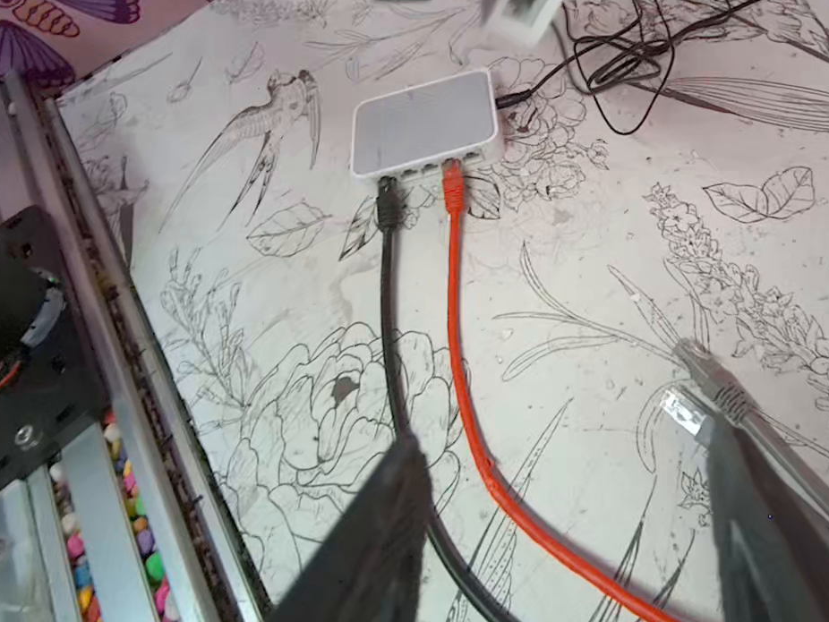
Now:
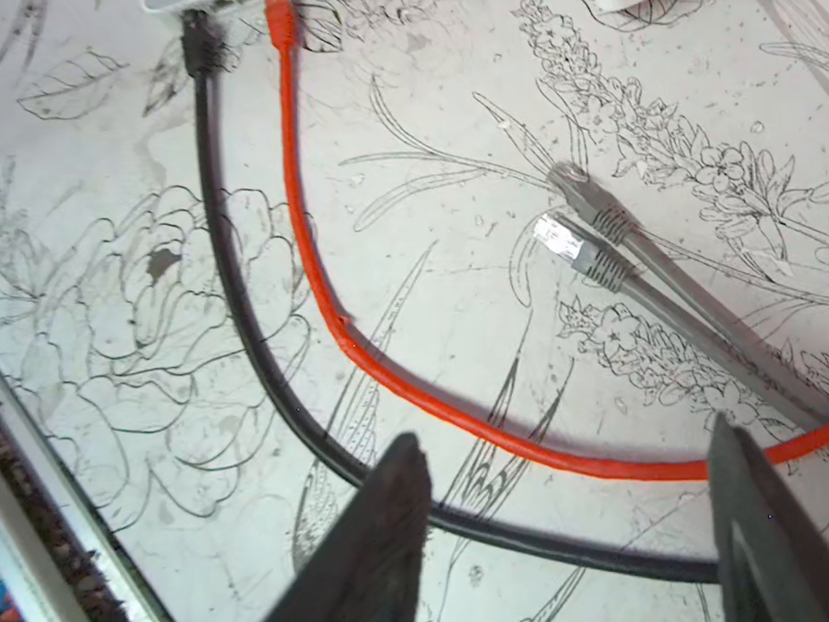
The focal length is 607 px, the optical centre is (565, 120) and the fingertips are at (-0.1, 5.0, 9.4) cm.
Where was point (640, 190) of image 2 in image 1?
[757, 372]
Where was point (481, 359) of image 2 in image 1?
[608, 517]
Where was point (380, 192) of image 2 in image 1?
[525, 347]
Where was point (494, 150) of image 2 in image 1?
[625, 320]
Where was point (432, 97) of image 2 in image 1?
[573, 266]
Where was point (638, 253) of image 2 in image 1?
[757, 434]
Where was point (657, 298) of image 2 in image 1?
[775, 481]
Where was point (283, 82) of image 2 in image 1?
[451, 242]
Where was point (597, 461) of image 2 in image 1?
out of view
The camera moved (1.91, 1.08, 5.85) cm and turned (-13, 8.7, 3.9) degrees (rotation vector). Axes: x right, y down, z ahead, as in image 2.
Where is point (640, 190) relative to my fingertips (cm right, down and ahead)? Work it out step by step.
In image 1: (757, 372)
Lens distortion: small
Without the rotation = (757, 372) rotated by (13, -8.7, -3.9) degrees = (661, 207)
Shift in x = 661 - 640 = 21 px
Pixels from centre = 661 - 565 = 96 px
Depth = (focal length · move right - pixels from centre · move ahead) / shift = (607 · 1.91 - 96 · 5.85) / 21 = (1159.37 - 561.6) / 21 = 597.77 / 21 = 28.5 cm
Right of the camera ≈ 3.5 cm
Down from the camera ≈ 3.1 cm
Offset = (right, down, depth) - fingertips = (3.5, 3.1, 28.5) - (-0.1, 5.0, 9.4) = (3.6, -1.9, 19.1) cm
Between the fingers? no
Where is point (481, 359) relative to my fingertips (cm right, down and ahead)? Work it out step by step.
In image 1: (608, 517)
Lens distortion: small
Without the rotation = (608, 517) rotated by (13, -8.7, -3.9) degrees = (535, 342)
Shift in x = 535 - 481 = 54 px
Pixels from centre = 535 - 565 = -30 px
Depth = (focal length · move right - pixels from centre · move ahead) / shift = (607 · 1.91 - (-30) · 5.85) / 54 = (1159.37 - (-175.5)) / 54 = 1334.87 / 54 = 24.7 cm
Right of the camera ≈ -3.4 cm
Down from the camera ≈ 9.1 cm
Offset = (right, down, depth) - fingertips = (-3.4, 9.1, 24.7) - (-0.1, 5.0, 9.4) = (-3.3, 4.1, 15.3) cm
Between the fingers? no
